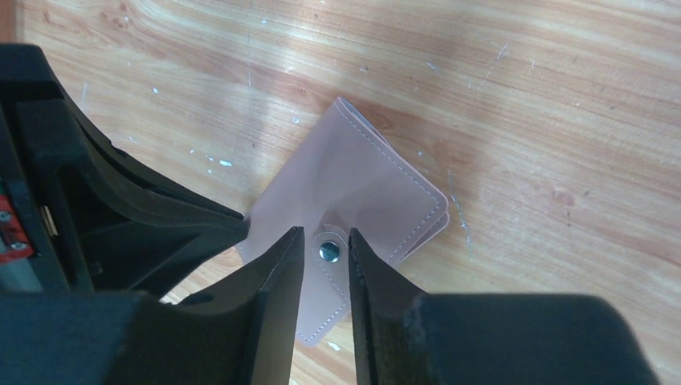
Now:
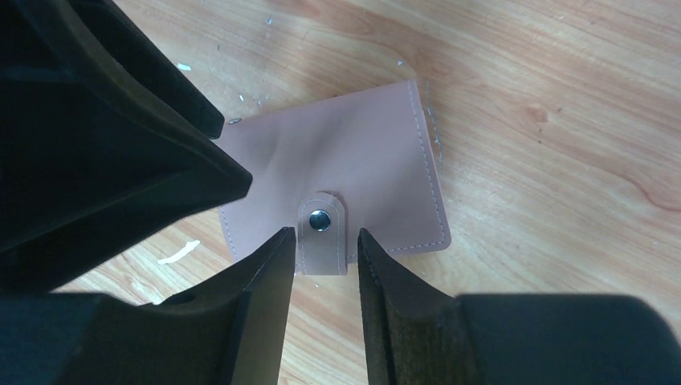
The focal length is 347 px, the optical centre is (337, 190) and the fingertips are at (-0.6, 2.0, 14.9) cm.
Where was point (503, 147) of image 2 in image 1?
[531, 230]
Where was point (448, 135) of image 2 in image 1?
[474, 219]
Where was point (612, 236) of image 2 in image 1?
[661, 319]
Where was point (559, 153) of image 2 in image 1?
[592, 236]
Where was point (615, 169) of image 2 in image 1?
[655, 251]
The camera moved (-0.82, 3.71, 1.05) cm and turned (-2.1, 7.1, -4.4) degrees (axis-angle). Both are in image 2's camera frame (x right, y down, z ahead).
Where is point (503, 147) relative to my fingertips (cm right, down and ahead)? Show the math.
In image 1: (531, 230)
Lens distortion: small
Corrected for the turn = (531, 230) rotated by (2.1, -7.1, 4.4) degrees = (474, 227)
Shift in y = 227 - 147 = 80 px
Pixels from centre = 227 - 190 = 37 px
Depth = (focal length · move down - pixels from centre · move ahead) / shift = (347 · 3.71 - 37 · 1.05) / 80 = (1287.37 - 38.85) / 80 = 1248.52 / 80 = 15.6 cm
Right of the camera = (x - centre x) · depth / focal length = (503 - 337) · 15.6 / 347 = 7.5 cm
Down from the camera = (y - centre y) · depth / focal length = (147 - 190) · 15.6 / 347 = -1.9 cm
From the fingertips = (right, down, depth) - fingertips = (7.5, -1.9, 15.6) - (-0.6, 2.0, 14.9) = (8.1, -3.9, 0.7) cm
Would the fingertips close on that exact spot? no
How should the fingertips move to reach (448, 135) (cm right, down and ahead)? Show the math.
In image 1: (474, 219)
Lens distortion: small
Corrected for the turn = (474, 219) rotated by (2.1, -7.1, 4.4) degrees = (424, 214)
Shift in y = 214 - 135 = 79 px
Pixels from centre = 214 - 190 = 24 px
Depth = (focal length · move down - pixels from centre · move ahead) / shift = (347 · 3.71 - 24 · 1.05) / 79 = (1287.37 - 25.2) / 79 = 1262.17 / 79 = 16.0 cm
Right of the camera = (x - centre x) · depth / focal length = (448 - 337) · 16.0 / 347 = 5.1 cm
Down from the camera = (y - centre y) · depth / focal length = (135 - 190) · 16.0 / 347 = -2.5 cm
From the fingertips = (right, down, depth) - fingertips = (5.1, -2.5, 16.0) - (-0.6, 2.0, 14.9) = (5.7, -4.5, 1.1) cm
Would the fingertips close on that exact spot? no
